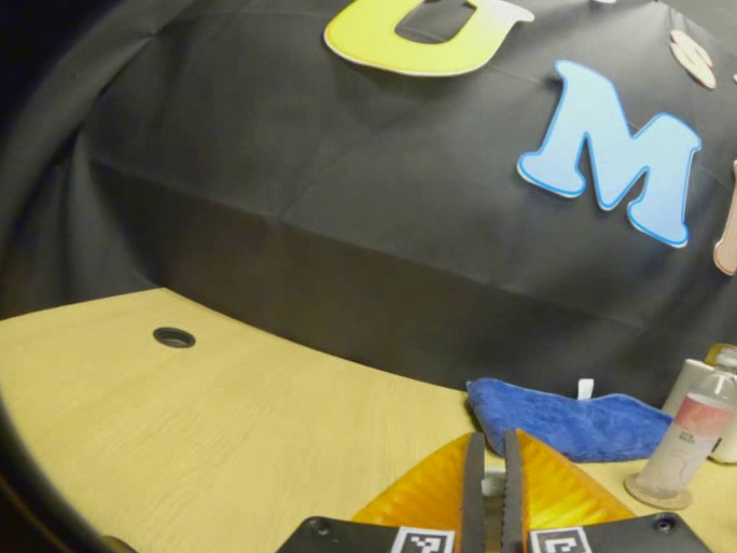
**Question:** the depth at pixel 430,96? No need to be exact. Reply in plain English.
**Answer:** The depth at pixel 430,96 is 47cm.

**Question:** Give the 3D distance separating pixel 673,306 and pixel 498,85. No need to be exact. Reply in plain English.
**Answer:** As the crow flies, pixel 673,306 to pixel 498,85 is 57cm.

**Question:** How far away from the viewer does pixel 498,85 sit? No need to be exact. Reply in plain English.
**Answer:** Pixel 498,85 has a depth from the camera of 46cm.

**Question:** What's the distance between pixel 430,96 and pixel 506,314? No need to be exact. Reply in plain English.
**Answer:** A string stretched from pixel 430,96 to pixel 506,314 would measure 41cm.

